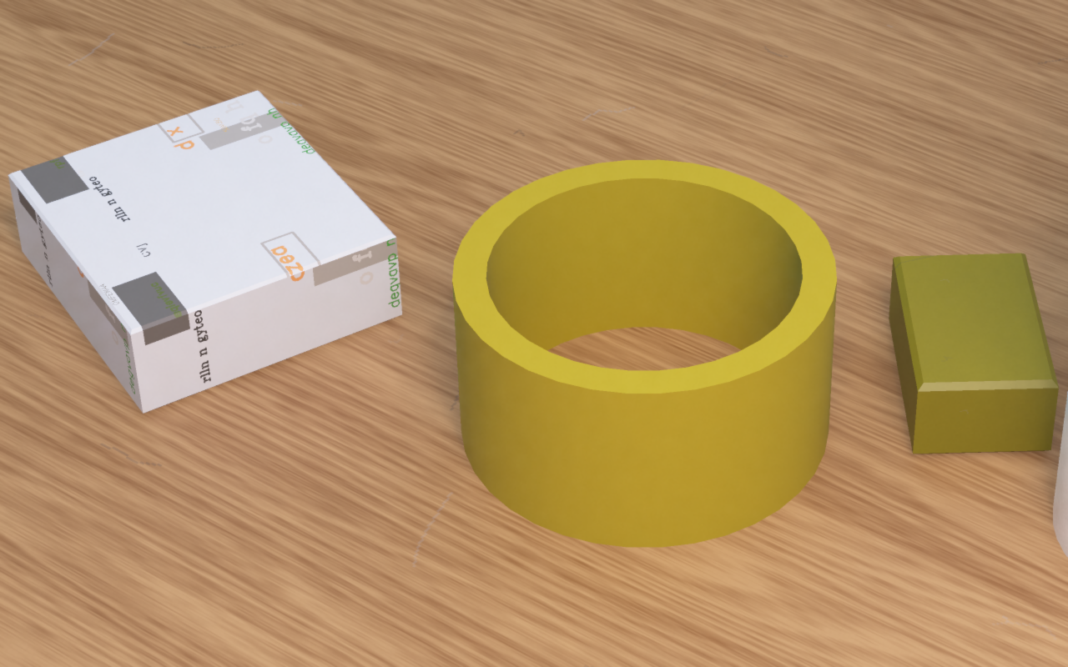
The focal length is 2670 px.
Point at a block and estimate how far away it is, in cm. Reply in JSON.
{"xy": [972, 354], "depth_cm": 65.2}
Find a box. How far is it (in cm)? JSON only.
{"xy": [205, 248], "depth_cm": 68.7}
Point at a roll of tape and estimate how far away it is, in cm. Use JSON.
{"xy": [644, 424], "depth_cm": 61.1}
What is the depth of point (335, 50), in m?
0.81
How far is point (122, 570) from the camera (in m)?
0.63
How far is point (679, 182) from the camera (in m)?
0.67
